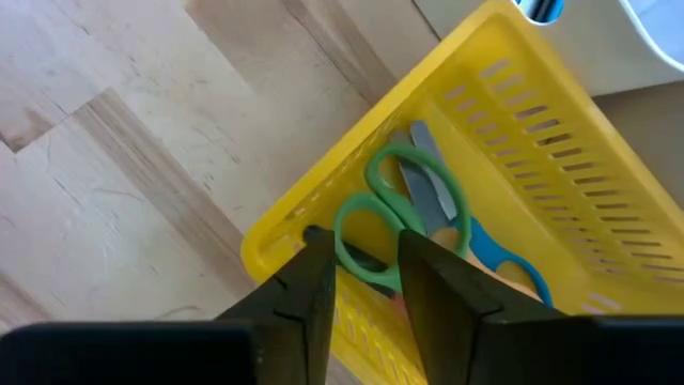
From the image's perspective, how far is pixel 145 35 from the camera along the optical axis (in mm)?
147

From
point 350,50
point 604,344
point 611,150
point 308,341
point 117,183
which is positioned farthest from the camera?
point 350,50

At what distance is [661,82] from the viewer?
0.098 meters

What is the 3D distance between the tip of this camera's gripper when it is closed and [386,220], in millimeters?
39

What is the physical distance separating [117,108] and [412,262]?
0.134m

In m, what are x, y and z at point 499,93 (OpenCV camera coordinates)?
(0.064, -0.039, 0.138)

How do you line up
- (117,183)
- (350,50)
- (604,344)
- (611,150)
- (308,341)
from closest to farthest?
(604,344) < (308,341) < (611,150) < (117,183) < (350,50)

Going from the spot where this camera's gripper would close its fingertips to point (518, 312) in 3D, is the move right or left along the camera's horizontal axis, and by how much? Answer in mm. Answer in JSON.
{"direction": "right", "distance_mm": 20}

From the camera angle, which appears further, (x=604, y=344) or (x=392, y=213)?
(x=392, y=213)

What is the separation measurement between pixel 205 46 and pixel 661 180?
180mm

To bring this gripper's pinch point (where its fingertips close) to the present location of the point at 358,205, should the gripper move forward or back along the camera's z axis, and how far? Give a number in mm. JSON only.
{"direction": "forward", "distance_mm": 35}

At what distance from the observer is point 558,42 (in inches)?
4.32

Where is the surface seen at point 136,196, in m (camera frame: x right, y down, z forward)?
(-0.085, 0.002, 0.144)

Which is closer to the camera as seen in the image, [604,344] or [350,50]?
[604,344]

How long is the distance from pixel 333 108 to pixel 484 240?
9.4cm

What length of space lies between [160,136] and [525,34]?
5.63 inches

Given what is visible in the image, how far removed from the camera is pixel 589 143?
0.124 m

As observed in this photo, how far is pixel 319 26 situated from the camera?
16.1 centimetres

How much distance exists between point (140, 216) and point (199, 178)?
0.028m

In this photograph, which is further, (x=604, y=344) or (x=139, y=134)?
(x=139, y=134)

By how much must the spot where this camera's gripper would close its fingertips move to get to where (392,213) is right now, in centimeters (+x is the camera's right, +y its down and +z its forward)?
(1.2, -0.9, 3.6)

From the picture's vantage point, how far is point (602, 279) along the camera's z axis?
0.167 meters

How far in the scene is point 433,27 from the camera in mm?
165

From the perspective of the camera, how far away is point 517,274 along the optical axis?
0.168 metres

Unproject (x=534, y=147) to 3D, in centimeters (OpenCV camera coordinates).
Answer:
(8.2, -1.8, 14.5)

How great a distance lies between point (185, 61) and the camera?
14.9 cm

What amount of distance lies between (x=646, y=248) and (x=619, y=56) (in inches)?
3.23
